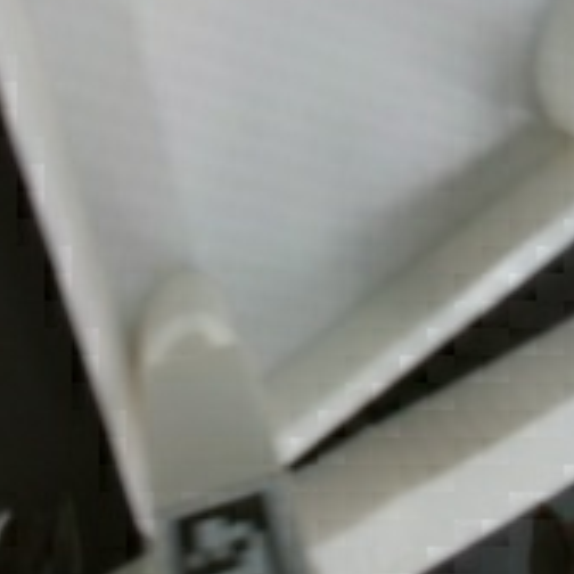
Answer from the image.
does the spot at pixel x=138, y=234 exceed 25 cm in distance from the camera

No

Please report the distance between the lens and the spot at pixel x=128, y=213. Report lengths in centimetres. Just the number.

18

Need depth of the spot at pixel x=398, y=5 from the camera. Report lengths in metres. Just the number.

0.19

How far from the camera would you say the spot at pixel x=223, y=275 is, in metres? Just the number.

0.19

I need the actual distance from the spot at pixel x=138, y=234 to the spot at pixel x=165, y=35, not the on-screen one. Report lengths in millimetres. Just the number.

39

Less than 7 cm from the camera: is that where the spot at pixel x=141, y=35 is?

No

